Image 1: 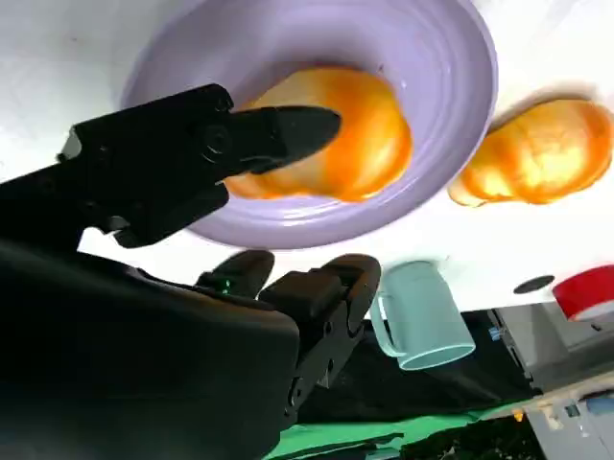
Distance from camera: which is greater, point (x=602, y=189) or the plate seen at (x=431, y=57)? Point (x=602, y=189)
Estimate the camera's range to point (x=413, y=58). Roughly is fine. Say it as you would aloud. One hundred eighty-five millimetres
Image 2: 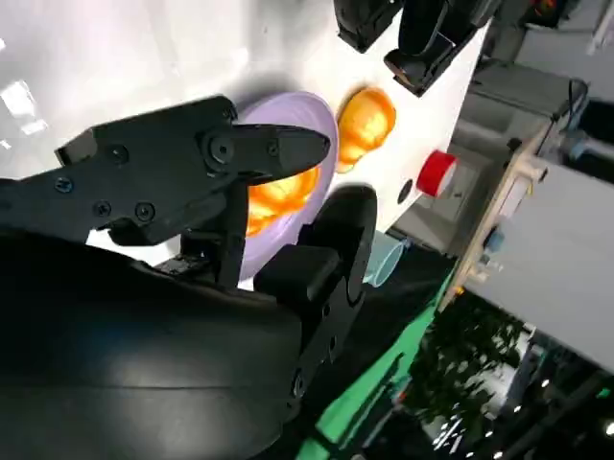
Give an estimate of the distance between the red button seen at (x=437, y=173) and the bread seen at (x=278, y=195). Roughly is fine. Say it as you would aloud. Five hundred twenty-eight millimetres
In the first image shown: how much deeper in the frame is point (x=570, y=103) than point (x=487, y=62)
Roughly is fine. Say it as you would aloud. Fifty-two millimetres
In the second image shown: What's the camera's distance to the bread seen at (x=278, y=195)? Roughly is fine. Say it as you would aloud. Three hundred twenty-three millimetres
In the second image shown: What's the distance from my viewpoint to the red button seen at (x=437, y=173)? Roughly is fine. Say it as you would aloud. Seven hundred fifty-six millimetres
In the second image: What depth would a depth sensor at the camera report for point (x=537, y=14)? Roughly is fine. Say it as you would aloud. One thousand nine hundred ninety millimetres
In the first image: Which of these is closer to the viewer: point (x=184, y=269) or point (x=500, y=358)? Point (x=184, y=269)
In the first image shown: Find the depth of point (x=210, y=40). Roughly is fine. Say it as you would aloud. One hundred sixty-three millimetres
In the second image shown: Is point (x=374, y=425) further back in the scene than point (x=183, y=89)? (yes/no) Yes
